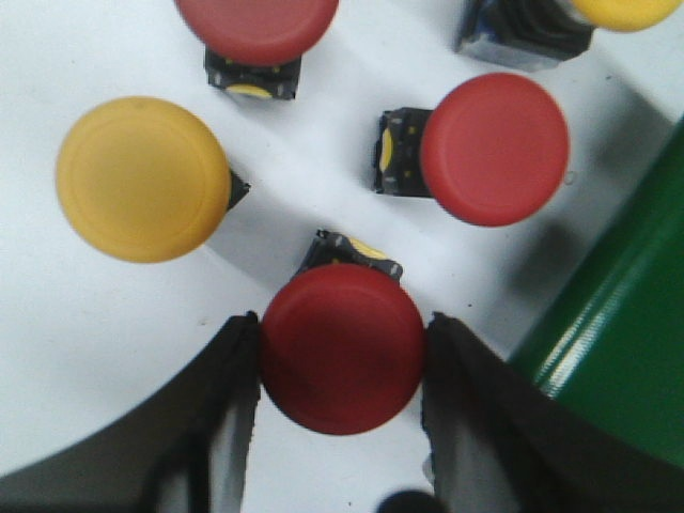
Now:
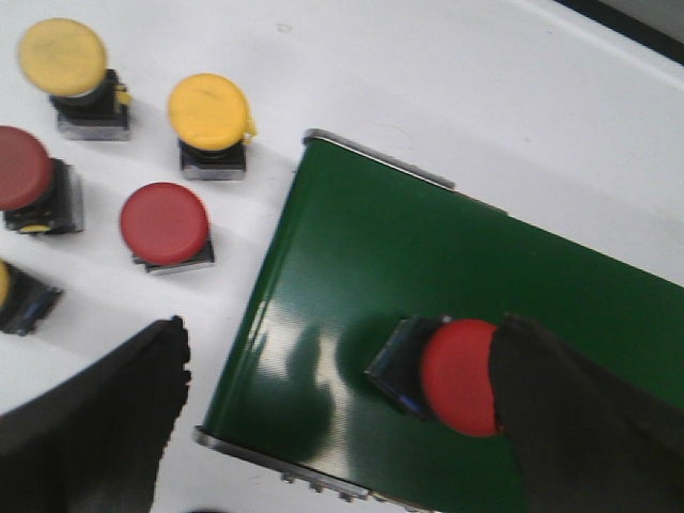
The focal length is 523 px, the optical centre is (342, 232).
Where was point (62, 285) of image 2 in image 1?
[248, 176]
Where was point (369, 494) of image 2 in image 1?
out of view
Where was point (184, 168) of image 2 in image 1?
[469, 34]
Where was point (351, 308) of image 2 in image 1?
out of view
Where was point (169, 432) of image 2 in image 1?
on the gripper
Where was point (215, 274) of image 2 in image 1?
hidden
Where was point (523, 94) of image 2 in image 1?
out of view
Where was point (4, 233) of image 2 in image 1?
[178, 73]
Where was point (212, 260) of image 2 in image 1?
hidden
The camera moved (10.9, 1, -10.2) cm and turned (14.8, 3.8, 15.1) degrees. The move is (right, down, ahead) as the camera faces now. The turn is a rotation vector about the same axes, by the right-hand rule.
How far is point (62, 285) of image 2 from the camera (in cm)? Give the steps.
Same point in image 1: (248, 176)
Lens distortion: small
With the camera's turn undone = (248, 176) rotated by (-14.8, -3.8, -15.1) degrees = (217, 343)
Shift in x = 217 - 62 = 155 px
Pixels from centre = 217 - 342 = -125 px
Depth = (focal length * move right - pixels from centre * move ahead) / shift = (523 * 10.9 - (-125) * (-10.2)) / 155 = (5700.7 - 1275) / 155 = 4425.7 / 155 = 28.6 cm
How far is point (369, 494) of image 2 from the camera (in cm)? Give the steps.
Same point in image 1: out of view, so can't triangulate
Depth by eye ≈ 23.9 cm
